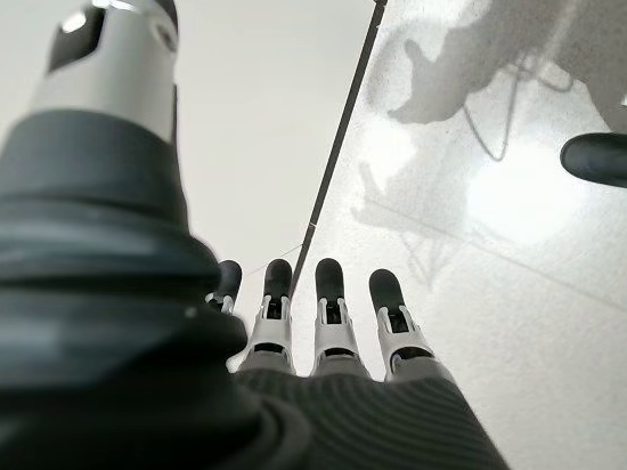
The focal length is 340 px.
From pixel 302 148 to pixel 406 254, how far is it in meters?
0.304

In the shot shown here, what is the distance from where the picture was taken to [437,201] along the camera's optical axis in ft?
2.032

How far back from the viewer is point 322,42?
0.425m

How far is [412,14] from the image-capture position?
554mm

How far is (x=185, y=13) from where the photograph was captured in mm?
252

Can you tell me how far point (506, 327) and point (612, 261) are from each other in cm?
18.6

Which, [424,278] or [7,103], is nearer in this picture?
[7,103]

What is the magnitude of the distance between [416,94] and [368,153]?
0.127 metres

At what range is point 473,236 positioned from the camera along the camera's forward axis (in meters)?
0.608

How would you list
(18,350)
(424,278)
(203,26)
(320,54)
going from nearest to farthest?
(18,350) → (203,26) → (320,54) → (424,278)

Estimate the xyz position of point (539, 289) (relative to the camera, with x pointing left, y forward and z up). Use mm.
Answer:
(-366, 584, -88)

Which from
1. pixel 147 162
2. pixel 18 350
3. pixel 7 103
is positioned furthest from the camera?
pixel 7 103

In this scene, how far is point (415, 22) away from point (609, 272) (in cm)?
48.4

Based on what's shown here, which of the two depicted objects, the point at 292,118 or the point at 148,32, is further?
the point at 292,118

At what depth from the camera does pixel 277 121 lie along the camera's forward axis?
1.381 feet

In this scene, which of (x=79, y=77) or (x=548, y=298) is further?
(x=548, y=298)

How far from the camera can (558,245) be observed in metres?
0.557

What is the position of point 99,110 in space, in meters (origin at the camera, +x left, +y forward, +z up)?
(0.039, 0.059, 0.023)

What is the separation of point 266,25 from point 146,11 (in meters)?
0.301

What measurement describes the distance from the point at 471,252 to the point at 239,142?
0.451m

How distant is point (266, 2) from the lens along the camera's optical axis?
31.7 cm

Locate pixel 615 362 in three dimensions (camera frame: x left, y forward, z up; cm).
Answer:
(-46.8, 56.2, -19.8)

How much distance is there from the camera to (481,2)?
0.515 m
